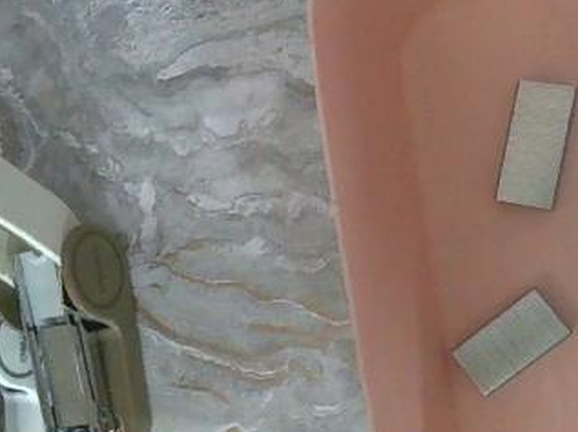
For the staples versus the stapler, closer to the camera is the staples.
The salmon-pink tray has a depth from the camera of 13.6cm.
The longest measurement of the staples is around 2.6cm.
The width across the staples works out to 1.2cm.
